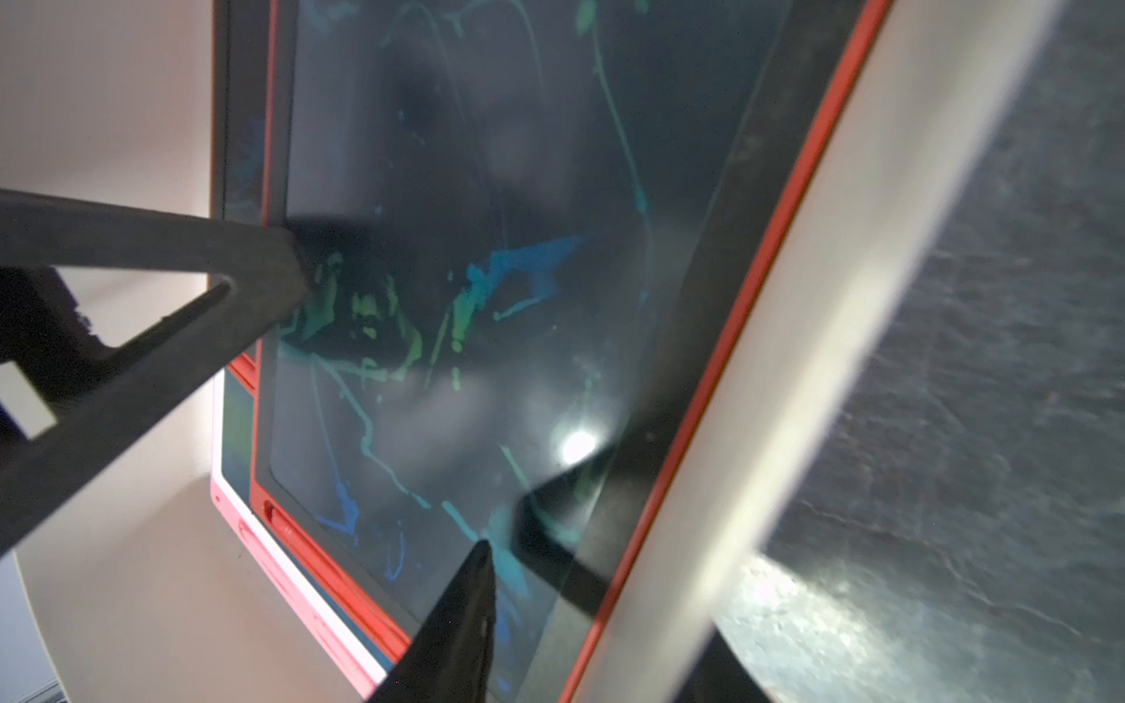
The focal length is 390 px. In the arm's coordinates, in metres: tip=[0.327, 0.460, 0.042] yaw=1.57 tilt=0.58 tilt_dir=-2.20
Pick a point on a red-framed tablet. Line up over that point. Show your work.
Red-framed tablet: pixel (541, 171)
Going straight down, the gripper lands at: (575, 557)
Offset right in the picture ≈ -0.003 m
Offset up in the picture ≈ 0.084 m
Picture right, in the arm's axes = (cos(yaw), sin(yaw)) = (cos(1.57), sin(1.57)) = (0.001, 1.000)
Picture up, in the arm's axes = (-sin(yaw), cos(yaw)) = (-1.000, 0.001)
Move = offset right * picture right + offset up * picture up = -0.003 * (0.001, 1.000) + 0.084 * (-1.000, 0.001) = (-0.084, -0.003) m
Target = tip + move = (0.327, 0.460) + (-0.084, -0.003) = (0.243, 0.457) m
Distance to move = sqrt((-0.084)^2 + (-0.003)^2) = 0.084 m
Lined up before moving (within 0.02 m)? 0.084 >= 0.02, so no
